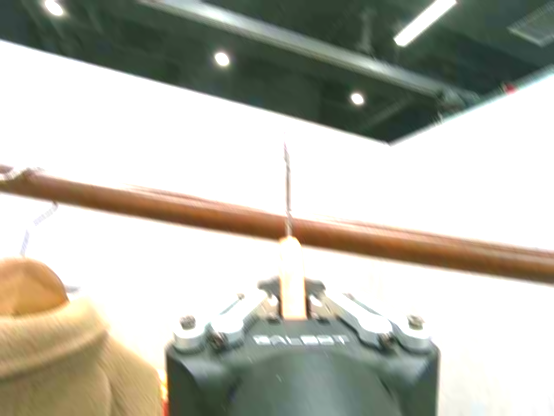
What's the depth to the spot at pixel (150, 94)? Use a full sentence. The camera sees the spot at pixel (150, 94) at a depth of 112.6 centimeters.
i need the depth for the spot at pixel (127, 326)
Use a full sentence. In this image, the depth of the spot at pixel (127, 326) is roughly 109.7 centimeters.
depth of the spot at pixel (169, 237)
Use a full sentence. Seen from the camera, the spot at pixel (169, 237) lies at a depth of 115.4 centimeters.
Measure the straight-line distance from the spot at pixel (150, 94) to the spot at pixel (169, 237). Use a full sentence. A string stretched from the spot at pixel (150, 94) to the spot at pixel (169, 237) would measure 48.0 centimeters.
